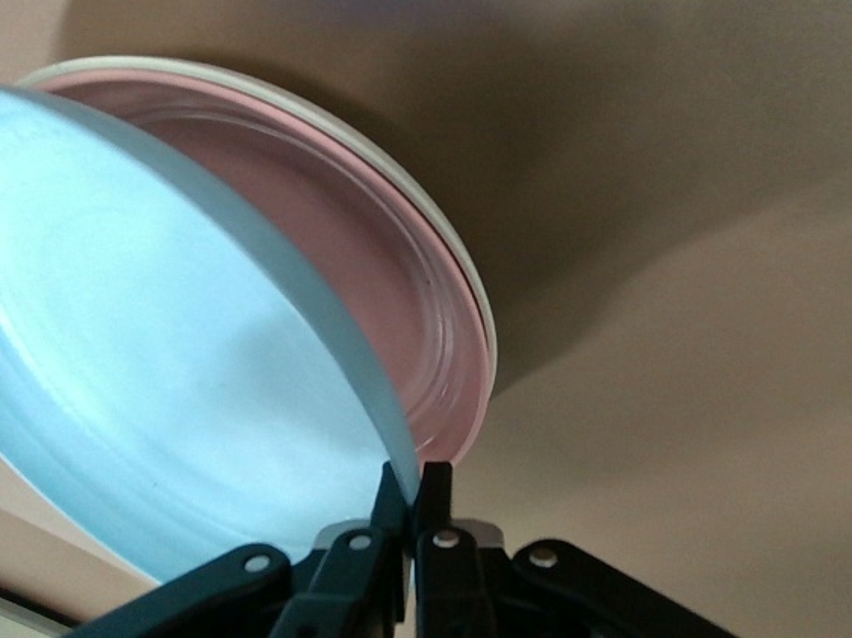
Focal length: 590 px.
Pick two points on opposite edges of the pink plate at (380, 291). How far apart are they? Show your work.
Real size ~ 14.2 cm
Edges: (140, 57), (491, 389)
Apparent size = sqrt((491 - 140)**2 + (389 - 57)**2) = 483 px
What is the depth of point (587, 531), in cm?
31.1
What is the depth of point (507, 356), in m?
0.242
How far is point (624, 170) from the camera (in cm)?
17.8
